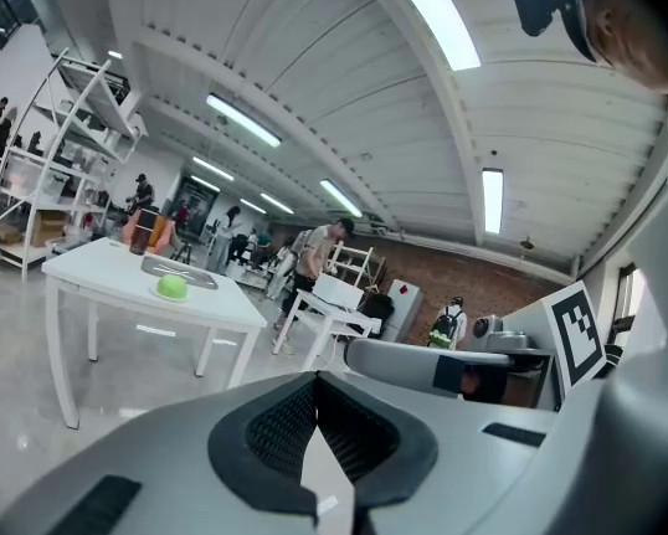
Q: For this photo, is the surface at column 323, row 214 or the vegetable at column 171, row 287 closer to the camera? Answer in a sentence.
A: When the surface at column 323, row 214 and the vegetable at column 171, row 287 are compared by distance to the camera, the closer is the vegetable at column 171, row 287.
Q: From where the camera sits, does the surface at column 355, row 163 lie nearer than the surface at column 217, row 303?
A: Nope.
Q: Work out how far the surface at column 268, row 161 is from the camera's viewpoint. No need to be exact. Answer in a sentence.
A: The range from the camera to the surface at column 268, row 161 is 3.9 meters.
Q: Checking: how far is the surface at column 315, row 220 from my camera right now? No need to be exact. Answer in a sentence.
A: The camera's distance to the surface at column 315, row 220 comes out to 6.1 meters.
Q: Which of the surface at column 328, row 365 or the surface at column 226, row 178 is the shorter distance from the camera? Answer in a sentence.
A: From the camera's viewpoint, the closer of the surface at column 328, row 365 and the surface at column 226, row 178 is the surface at column 328, row 365.
